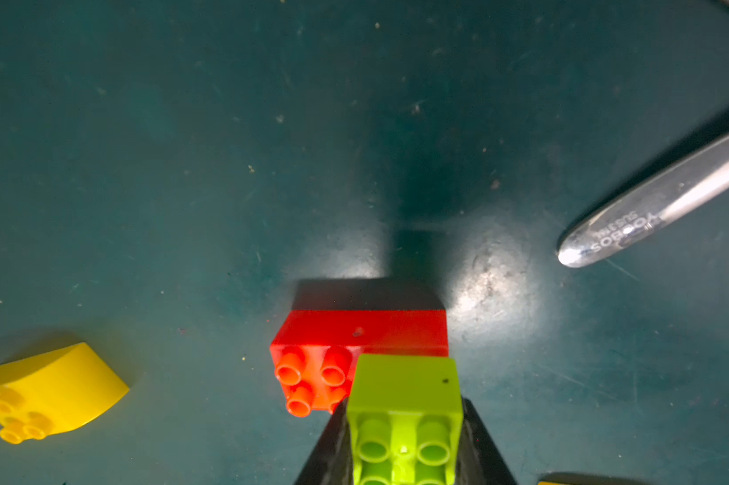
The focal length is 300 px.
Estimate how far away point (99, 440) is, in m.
0.17
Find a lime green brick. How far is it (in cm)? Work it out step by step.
Location: (406, 410)
Endpoints: (351, 436), (458, 436)
Apparent size = 458 − 351 = 107 px
Real size ≈ 2.9 cm
Depth = focal length × real size ÷ apparent size = 300 × 2.9 ÷ 107 = 8.1 cm
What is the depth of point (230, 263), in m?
0.11
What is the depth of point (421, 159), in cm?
9.1
